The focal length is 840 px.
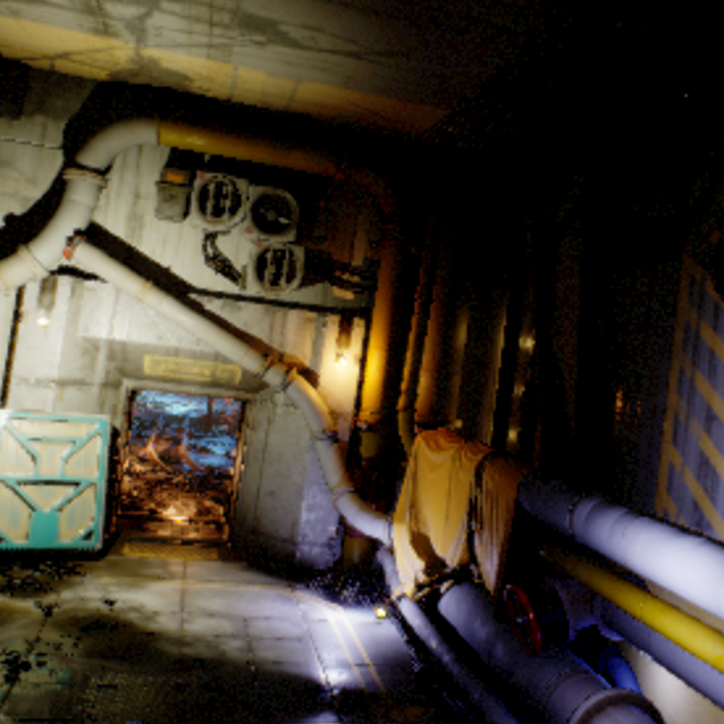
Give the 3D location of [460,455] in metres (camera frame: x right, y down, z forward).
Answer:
(1.33, 1.21, 11.17)

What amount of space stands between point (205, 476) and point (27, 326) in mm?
7516

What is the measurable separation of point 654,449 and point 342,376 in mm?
5980

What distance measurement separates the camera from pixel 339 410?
13.7 metres

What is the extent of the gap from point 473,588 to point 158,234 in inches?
286

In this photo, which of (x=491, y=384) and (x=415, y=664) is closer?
(x=415, y=664)

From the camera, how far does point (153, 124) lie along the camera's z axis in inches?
500

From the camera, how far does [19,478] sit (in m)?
12.2

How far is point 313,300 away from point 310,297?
0.20ft

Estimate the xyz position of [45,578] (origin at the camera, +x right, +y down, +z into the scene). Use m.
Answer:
(-4.12, 2.81, 11.60)

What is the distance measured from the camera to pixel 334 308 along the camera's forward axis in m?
14.0

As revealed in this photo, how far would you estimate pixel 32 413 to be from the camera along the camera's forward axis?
12.5 m

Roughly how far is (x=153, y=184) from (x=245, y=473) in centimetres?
487

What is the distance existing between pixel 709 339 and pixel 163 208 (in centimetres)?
848

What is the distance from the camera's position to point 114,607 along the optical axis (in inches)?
423

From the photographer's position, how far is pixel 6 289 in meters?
12.5

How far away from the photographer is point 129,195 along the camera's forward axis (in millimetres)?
13337

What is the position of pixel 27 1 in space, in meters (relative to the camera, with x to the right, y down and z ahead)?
(-4.01, -4.38, 10.21)

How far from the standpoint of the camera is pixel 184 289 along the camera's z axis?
44.4 ft
